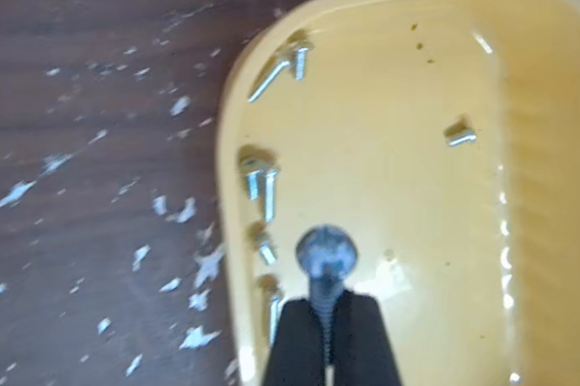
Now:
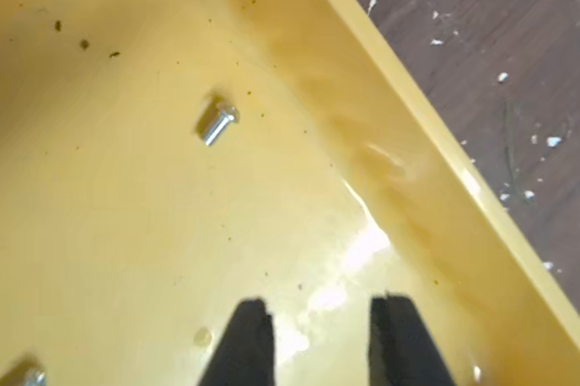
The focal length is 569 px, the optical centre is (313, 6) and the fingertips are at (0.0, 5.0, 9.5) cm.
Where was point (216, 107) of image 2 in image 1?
[463, 126]
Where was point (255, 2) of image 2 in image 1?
[522, 83]
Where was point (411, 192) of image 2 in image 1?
[550, 251]
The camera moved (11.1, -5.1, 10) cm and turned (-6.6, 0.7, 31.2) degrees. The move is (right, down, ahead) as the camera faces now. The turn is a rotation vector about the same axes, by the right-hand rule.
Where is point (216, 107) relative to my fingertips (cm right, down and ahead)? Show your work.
Match in image 1: (463, 126)
Lens distortion: small
Without the rotation = (463, 126) rotated by (6.6, -0.7, -31.2) degrees = (477, -30)
Parallax in x = 477 - 216 = 261 px
Pixels from centre = 477 - 313 = 164 px
Depth = (focal length * move right - pixels from centre * move ahead) / parallax = (569 * 11.1 - 164 * 10) / 261 = (6315.9 - 1640) / 261 = 4675.9 / 261 = 17.9 cm
Right of the camera: about -3.1 cm
Down from the camera: about 3.0 cm
From the fingertips = (right, down, depth) - fingertips = (-3.1, 3.0, 17.9) - (0.0, 5.0, 9.5) = (-3.1, -2.0, 8.4) cm
If I closed now, would that point be between the fingertips? no
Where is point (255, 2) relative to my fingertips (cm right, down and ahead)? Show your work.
Match in image 1: (522, 83)
Lens distortion: small
Without the rotation = (522, 83) rotated by (6.6, -0.7, -31.2) degrees = (507, -97)
Parallax in x = 507 - 255 = 252 px
Pixels from centre = 507 - 313 = 194 px
Depth = (focal length * move right - pixels from centre * move ahead) / parallax = (569 * 11.1 - 194 * 10) / 252 = (6315.9 - 1940) / 252 = 4375.9 / 252 = 17.4 cm
Right of the camera = (x - centre x) * depth / focal length = (255 - 313) * 17.4 / 569 = -1.8 cm
Down from the camera = (y - centre y) * depth / focal length = (2 - 6) * 17.4 / 569 = -0.1 cm
From the fingertips = (right, down, depth) - fingertips = (-1.8, -0.1, 17.4) - (0.0, 5.0, 9.5) = (-1.8, -5.1, 7.9) cm
If I closed now, would that point be between the fingertips? no
